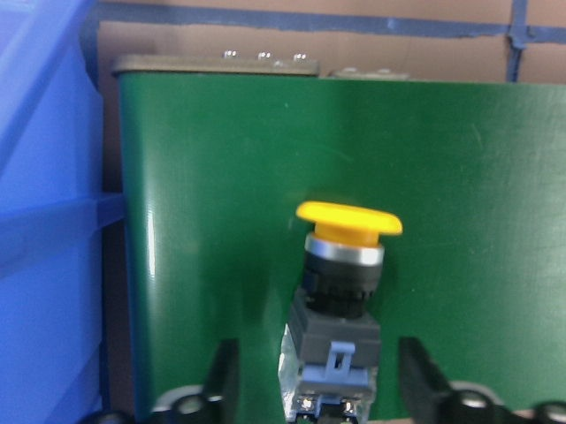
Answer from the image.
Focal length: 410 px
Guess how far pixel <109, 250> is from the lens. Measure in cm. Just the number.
22.2
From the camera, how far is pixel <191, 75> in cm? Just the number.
15.8
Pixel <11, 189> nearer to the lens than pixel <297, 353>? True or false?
true
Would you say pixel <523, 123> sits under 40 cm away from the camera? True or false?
true
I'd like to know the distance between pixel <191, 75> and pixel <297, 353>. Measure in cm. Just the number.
11.4
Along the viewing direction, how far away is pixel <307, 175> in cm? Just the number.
16.9
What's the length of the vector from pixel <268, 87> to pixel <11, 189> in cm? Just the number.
9.5
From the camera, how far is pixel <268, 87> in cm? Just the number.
16.3
